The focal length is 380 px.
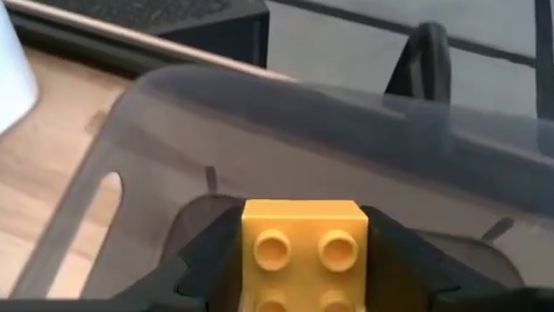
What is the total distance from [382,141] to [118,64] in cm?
17.6

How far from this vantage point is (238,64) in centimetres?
23.5

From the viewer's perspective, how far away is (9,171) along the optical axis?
7.97 inches

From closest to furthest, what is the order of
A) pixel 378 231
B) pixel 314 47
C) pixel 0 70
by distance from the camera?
pixel 378 231 → pixel 0 70 → pixel 314 47

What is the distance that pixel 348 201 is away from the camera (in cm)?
10.4

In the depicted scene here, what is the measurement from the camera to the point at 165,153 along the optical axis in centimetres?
21.5

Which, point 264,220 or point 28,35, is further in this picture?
point 28,35

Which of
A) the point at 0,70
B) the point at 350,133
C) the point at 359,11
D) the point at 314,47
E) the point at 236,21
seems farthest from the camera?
the point at 359,11

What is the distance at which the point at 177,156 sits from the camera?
21.4 centimetres

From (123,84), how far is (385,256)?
220 millimetres

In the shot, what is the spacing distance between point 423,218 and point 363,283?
0.115m

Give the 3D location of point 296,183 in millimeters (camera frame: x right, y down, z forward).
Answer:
(10, 15, 203)

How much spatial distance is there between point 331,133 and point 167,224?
0.310 feet

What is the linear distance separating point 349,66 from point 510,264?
1.526 meters

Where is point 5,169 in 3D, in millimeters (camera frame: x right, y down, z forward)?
(-154, 8, 203)

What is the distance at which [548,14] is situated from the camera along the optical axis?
195.2 cm

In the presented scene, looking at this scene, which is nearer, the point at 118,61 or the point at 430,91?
the point at 430,91

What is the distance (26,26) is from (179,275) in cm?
25.6

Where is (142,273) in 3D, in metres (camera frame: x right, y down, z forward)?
(-0.064, 0.056, 0.176)

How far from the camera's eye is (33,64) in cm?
25.0

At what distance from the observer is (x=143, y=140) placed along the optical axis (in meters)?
0.142

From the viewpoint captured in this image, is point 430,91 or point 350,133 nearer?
point 350,133

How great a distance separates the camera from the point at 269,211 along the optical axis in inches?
3.79
